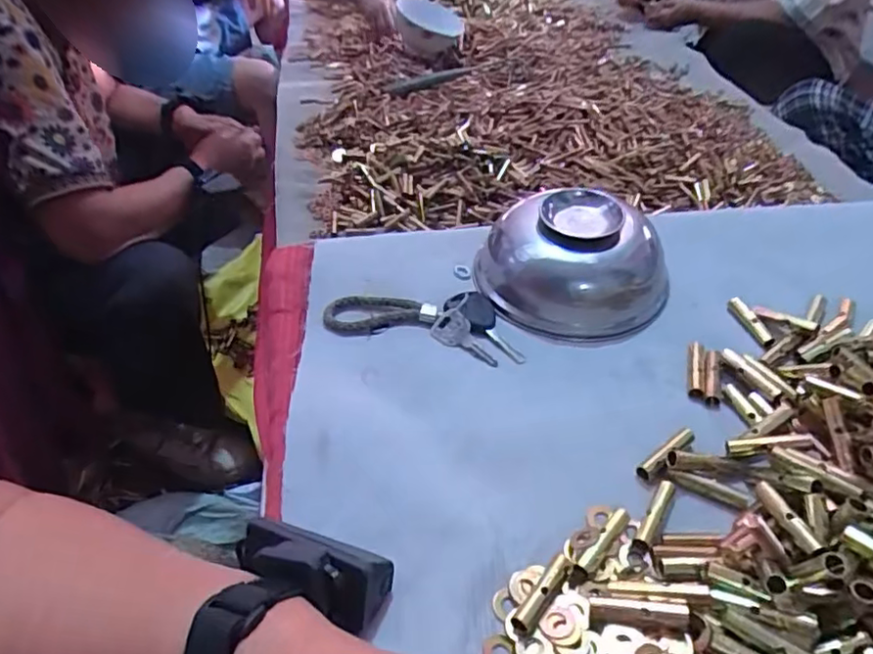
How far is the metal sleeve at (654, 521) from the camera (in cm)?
32.9
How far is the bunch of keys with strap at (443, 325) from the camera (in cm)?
43.9
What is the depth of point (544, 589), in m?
0.291
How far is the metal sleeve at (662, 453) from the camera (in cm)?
35.5
